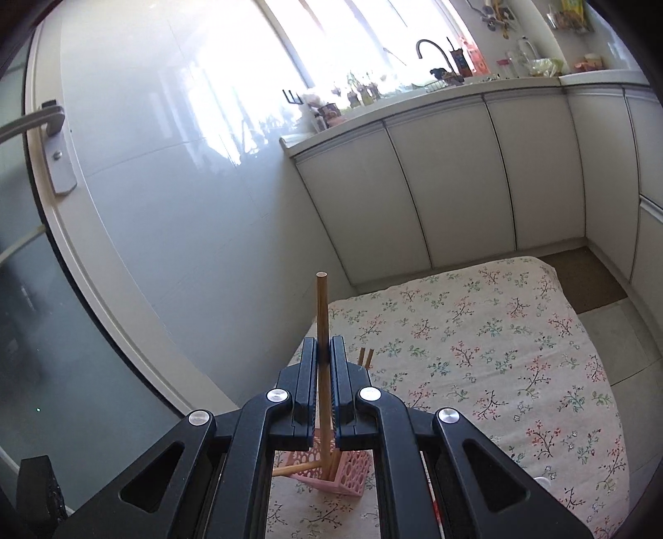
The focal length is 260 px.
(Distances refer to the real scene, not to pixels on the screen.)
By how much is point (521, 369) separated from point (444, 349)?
0.151 meters

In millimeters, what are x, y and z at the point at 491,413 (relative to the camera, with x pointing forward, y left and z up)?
(264, -236, -187)

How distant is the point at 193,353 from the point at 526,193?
1.194 meters

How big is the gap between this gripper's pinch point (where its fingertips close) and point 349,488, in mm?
231

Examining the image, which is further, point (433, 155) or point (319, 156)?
point (319, 156)

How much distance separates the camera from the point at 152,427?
0.263m

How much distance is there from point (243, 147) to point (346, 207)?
485mm

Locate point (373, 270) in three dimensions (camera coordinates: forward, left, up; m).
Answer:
(1.150, -0.229, 0.042)

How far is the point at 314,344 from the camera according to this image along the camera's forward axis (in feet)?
0.382

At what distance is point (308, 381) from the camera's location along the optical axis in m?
0.086

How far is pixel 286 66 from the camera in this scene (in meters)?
1.108

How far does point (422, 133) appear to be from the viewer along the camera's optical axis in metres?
0.751

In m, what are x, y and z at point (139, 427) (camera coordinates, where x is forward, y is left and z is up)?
(0.245, 0.263, -0.210)

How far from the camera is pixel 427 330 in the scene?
18.33 inches

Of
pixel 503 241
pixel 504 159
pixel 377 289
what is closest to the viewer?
pixel 504 159

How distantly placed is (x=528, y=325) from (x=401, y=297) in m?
0.307

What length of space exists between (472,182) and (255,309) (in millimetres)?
869

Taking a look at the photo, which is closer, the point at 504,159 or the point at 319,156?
the point at 504,159

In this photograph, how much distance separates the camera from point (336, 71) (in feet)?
3.886

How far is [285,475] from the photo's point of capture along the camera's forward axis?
223 millimetres

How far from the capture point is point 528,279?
419 mm

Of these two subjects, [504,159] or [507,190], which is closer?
[504,159]

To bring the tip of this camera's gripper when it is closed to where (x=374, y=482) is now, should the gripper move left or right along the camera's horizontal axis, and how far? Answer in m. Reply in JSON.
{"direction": "right", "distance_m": 0.068}

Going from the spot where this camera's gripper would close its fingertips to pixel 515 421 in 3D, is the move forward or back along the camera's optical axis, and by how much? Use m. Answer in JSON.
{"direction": "forward", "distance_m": 0.102}

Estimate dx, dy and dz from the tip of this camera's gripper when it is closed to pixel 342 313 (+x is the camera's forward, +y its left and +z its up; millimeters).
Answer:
(512, -45, -47)

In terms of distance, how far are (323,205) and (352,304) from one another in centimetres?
55.8

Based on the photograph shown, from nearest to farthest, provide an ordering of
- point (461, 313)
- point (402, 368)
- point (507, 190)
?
1. point (402, 368)
2. point (461, 313)
3. point (507, 190)
